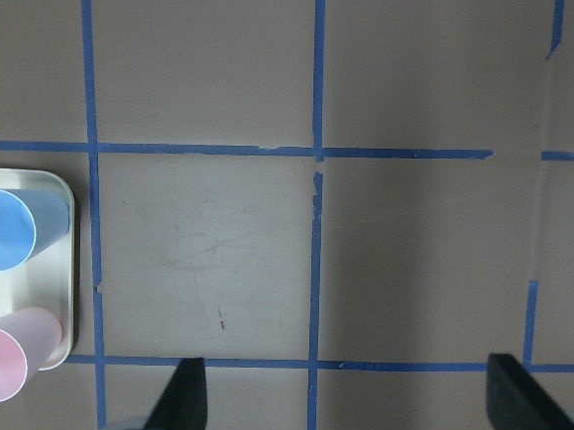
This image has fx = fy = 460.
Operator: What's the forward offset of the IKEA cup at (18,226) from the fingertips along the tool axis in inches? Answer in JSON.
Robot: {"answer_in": 12.4}
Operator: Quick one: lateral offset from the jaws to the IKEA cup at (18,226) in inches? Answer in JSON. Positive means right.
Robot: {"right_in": -12.4}
